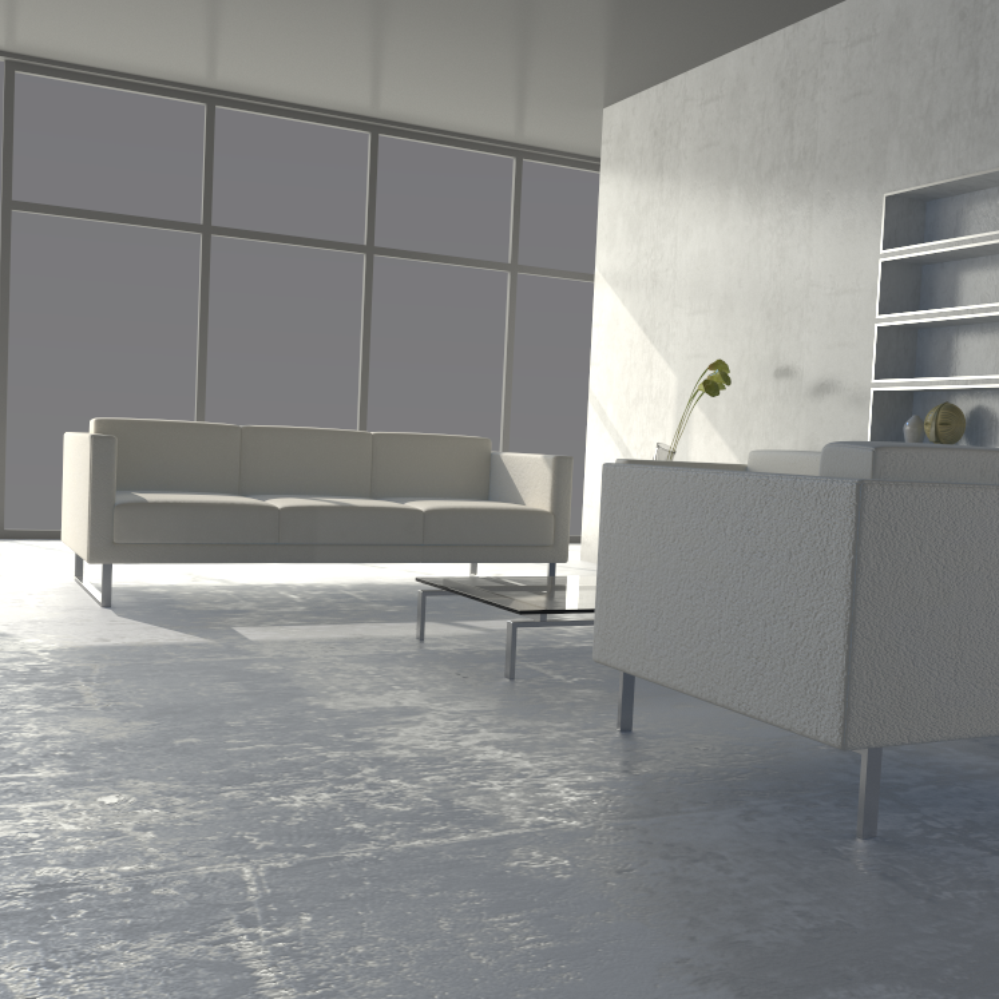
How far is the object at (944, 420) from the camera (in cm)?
447.5
